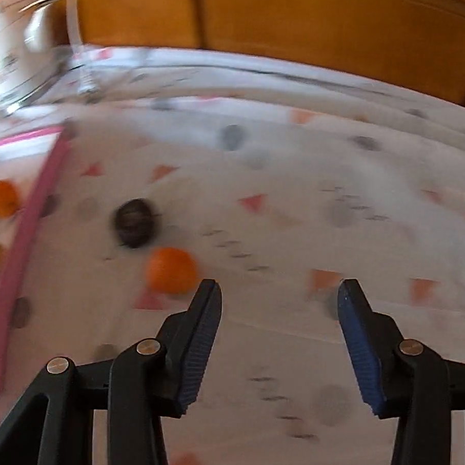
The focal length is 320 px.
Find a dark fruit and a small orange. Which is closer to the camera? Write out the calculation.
Dark fruit: pixel (136, 223), depth: about 24.1 cm
Small orange: pixel (172, 270), depth: about 20.8 cm
Depths: 20.8 < 24.1
Answer: small orange
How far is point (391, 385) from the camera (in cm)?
6.5
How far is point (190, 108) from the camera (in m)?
0.329
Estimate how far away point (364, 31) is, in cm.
33.5
